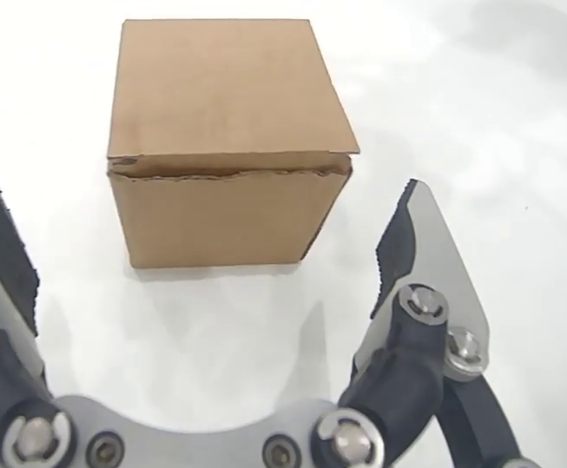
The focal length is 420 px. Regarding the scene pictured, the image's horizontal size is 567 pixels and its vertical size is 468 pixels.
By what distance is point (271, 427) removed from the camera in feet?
0.221

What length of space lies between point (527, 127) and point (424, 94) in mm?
66

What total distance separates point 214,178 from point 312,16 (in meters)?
0.229

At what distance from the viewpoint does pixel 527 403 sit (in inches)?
8.14

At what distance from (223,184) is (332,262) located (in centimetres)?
9.3

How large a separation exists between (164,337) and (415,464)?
0.111 m

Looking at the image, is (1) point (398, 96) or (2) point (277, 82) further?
(1) point (398, 96)

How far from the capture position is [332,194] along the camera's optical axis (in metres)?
0.158

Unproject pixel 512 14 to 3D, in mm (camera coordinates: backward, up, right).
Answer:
(-346, 177, 187)

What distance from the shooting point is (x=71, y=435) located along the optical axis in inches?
2.31

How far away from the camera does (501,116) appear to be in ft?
0.944

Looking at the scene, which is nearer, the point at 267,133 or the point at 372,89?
the point at 267,133

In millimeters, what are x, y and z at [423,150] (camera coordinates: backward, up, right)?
(-263, 50, 83)

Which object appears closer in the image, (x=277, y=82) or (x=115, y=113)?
(x=115, y=113)

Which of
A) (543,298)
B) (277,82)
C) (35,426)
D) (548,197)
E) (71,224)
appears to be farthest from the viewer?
(548,197)

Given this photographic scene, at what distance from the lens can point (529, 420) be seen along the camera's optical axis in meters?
0.203

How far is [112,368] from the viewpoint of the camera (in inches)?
6.88

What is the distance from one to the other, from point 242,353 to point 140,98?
0.117m

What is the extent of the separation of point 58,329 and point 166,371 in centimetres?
5.1

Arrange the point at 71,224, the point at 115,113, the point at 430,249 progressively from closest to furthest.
the point at 430,249 → the point at 115,113 → the point at 71,224

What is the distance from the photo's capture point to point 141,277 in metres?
0.195

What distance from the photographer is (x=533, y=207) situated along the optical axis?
0.844 ft

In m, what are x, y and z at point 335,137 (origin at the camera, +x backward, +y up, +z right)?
(-0.141, 0.032, 0.017)
